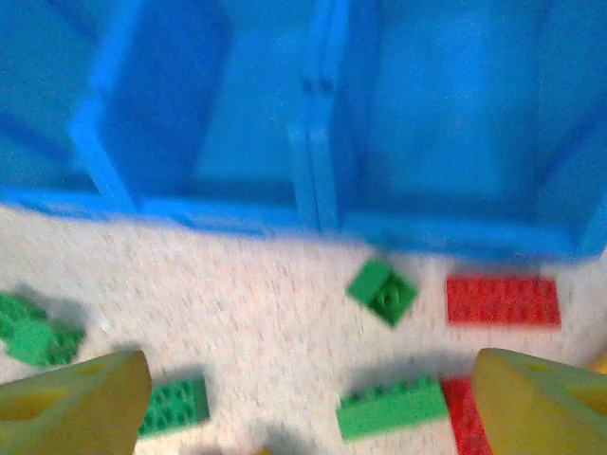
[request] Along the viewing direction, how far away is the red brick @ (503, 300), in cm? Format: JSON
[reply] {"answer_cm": 23.2}
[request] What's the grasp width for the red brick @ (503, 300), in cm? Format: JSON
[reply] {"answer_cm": 3.2}
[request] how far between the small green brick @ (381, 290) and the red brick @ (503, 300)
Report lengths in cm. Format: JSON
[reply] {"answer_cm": 7.5}
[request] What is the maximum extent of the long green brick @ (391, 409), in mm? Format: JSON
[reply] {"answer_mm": 64}
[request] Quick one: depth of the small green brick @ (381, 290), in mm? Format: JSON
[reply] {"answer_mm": 249}
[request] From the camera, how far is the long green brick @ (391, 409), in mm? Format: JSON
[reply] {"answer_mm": 219}
